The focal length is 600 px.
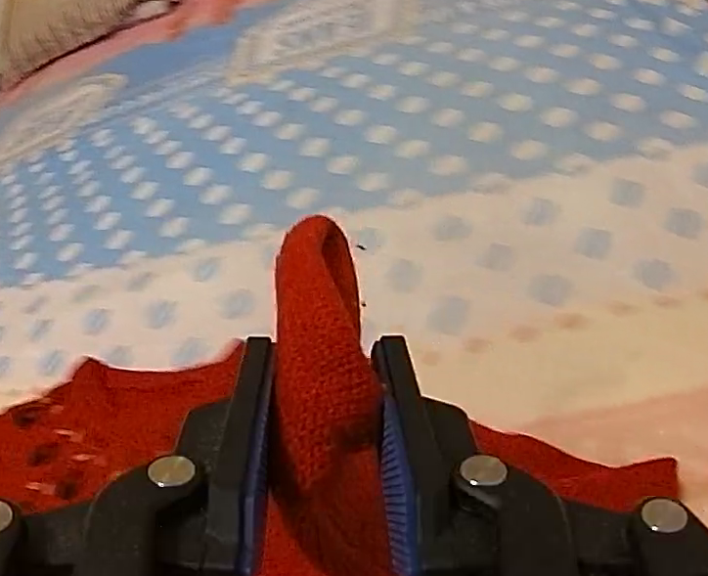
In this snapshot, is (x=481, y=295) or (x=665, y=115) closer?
(x=481, y=295)

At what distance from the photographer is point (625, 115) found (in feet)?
1.678

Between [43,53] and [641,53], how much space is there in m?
1.454

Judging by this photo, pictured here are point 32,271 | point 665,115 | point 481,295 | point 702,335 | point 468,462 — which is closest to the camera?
point 468,462

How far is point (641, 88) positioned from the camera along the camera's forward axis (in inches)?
20.98

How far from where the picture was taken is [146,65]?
41.76 inches

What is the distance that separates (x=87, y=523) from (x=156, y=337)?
1.474 ft

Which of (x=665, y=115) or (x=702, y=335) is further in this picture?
(x=665, y=115)

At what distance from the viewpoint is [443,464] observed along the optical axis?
0.083m

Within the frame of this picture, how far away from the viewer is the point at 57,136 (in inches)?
37.23

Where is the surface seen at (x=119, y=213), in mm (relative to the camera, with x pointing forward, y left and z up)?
(668, 271, 82)

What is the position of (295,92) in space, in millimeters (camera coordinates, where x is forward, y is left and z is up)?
(749, 74, 249)

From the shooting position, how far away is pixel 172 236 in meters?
0.601

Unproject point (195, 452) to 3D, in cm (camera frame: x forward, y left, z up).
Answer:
(8.6, 2.3, -2.5)

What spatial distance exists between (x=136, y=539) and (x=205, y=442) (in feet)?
0.080

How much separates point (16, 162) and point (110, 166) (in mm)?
323

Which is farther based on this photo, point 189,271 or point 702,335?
point 189,271

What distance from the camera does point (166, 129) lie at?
0.793 meters

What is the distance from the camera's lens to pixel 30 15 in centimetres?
141.3

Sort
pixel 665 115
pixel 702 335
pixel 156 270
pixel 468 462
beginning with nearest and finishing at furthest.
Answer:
pixel 468 462 < pixel 702 335 < pixel 665 115 < pixel 156 270

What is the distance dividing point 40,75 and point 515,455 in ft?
4.914

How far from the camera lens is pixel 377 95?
26.74 inches

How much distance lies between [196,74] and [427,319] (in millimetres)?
687
